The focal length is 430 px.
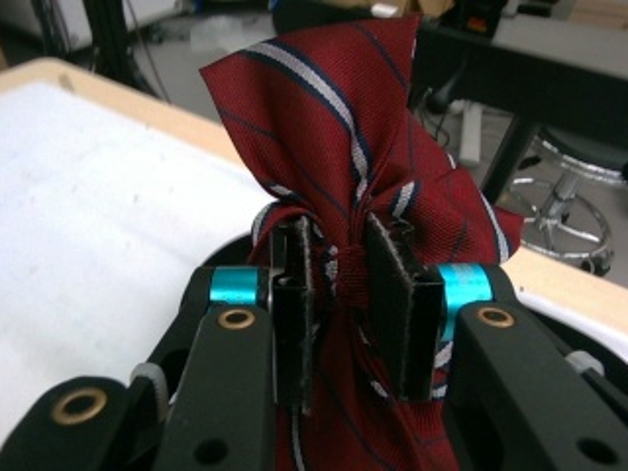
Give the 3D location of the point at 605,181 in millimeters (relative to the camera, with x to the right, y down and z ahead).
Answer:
(604, -112, 910)

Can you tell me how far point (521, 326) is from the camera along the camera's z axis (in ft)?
0.217

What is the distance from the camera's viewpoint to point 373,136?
0.089 meters

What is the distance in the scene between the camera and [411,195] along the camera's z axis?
0.307 ft

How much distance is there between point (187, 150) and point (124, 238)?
0.439ft

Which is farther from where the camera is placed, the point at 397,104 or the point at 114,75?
the point at 114,75

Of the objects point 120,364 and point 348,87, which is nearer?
point 348,87

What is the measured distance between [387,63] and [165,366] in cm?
6.9

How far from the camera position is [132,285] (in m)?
0.311

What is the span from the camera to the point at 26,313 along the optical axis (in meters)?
0.286

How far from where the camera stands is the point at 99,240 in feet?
1.116

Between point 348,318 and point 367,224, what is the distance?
2.1cm

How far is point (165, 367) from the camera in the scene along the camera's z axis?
66mm

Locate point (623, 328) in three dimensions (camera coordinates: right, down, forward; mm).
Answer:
(227, 69, 323)

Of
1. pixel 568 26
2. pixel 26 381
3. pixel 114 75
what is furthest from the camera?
pixel 568 26

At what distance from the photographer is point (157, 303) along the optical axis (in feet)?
0.988
